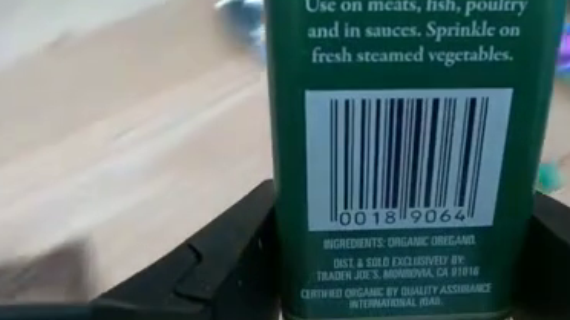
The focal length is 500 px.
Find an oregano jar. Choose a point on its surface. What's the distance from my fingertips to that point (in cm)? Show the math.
Where the fingertips would meet: pixel (384, 194), depth ~ 11.0 cm
Oregano jar: pixel (409, 89), depth ~ 6.9 cm
Forward = object depth - fingertip depth = 6.9 - 11.0 = -4.1 cm
Right of the fingertips ~ 0.0 cm
Down from the fingertips ~ -2.2 cm
Distance = sqrt(forward**2 + right**2 + down**2) = sqrt((-4.1)**2 + 0.0**2 + (-2.2)**2) = 4.7 cm
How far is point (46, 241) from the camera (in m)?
0.23
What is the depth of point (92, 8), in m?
0.27
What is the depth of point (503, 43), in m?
0.07
